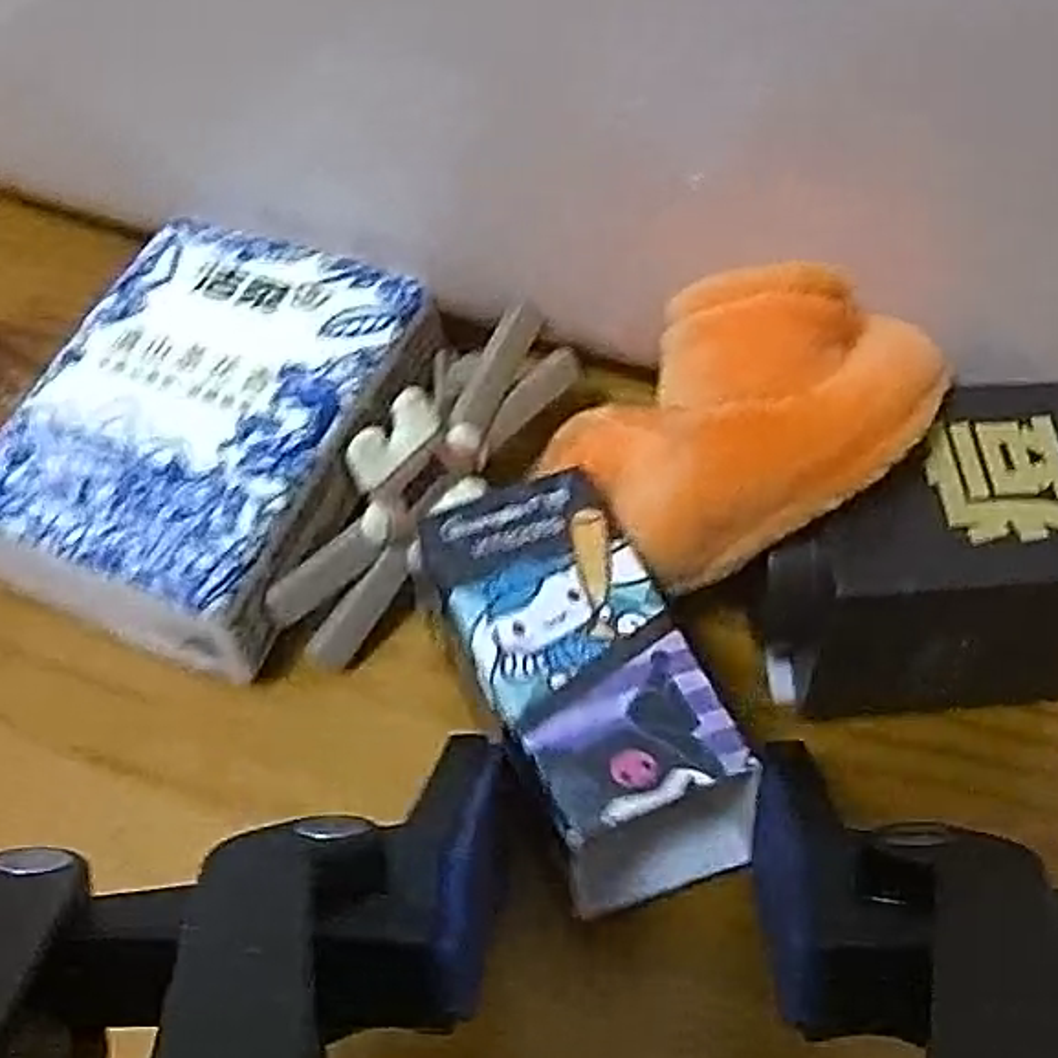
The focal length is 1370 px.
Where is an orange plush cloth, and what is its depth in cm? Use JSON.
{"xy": [796, 393], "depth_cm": 15.4}
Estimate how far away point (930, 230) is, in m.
0.165
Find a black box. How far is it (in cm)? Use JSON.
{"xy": [980, 576], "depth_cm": 15.8}
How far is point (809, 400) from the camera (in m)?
0.153
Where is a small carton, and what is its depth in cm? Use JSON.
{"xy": [562, 626], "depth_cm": 14.5}
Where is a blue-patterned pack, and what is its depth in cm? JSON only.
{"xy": [164, 475], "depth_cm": 17.4}
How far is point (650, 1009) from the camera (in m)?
0.154
